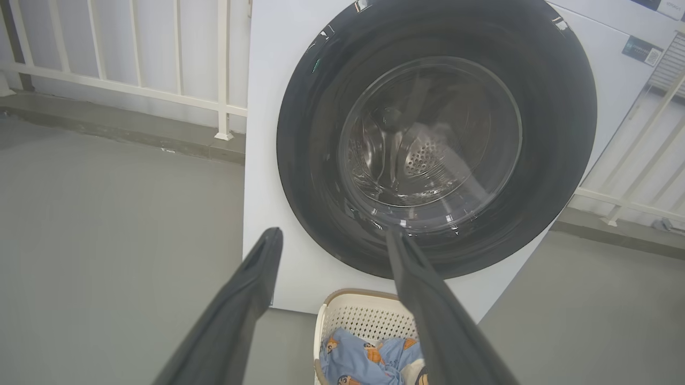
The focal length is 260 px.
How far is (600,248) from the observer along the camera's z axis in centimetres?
126.7

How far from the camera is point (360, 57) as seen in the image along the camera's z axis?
0.350 meters

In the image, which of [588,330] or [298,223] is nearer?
[298,223]

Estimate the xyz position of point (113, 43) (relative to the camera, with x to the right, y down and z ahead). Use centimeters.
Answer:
(-86.2, -54.7, 95.3)

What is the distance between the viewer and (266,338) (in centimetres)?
55.4

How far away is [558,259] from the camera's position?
3.619ft

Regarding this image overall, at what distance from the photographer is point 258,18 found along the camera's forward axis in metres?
0.335

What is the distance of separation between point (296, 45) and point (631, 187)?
1.786m

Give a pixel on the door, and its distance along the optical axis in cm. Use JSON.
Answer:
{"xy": [556, 133], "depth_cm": 38.4}

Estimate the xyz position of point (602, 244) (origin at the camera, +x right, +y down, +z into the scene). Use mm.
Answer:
(1333, 289, 1307)

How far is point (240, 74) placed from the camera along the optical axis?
973 millimetres

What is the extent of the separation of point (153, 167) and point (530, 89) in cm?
119.1

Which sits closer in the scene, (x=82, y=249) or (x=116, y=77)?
(x=82, y=249)

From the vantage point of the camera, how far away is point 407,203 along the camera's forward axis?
519 millimetres

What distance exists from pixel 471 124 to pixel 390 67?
0.180 m

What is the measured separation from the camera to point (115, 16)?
0.906 m

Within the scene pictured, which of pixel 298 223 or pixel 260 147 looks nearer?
pixel 260 147

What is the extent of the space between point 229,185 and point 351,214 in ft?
2.363

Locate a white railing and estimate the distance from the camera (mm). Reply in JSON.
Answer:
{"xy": [128, 85], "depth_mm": 1024}
